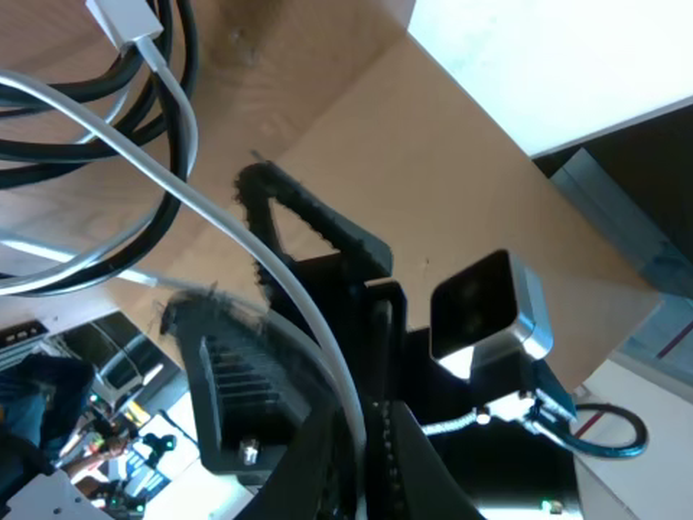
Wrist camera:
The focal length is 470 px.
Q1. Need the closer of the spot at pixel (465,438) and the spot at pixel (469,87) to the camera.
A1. The spot at pixel (465,438).

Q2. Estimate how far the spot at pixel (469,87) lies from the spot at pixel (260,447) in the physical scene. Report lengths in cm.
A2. ~89.1 centimetres.

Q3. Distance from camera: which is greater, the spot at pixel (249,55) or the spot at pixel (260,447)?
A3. The spot at pixel (249,55).

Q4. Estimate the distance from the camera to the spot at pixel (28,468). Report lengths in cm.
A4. ~43.6 centimetres.

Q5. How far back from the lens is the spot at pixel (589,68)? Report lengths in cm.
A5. ~61.0 centimetres.

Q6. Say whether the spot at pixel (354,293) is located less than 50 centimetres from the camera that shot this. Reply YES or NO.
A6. YES.

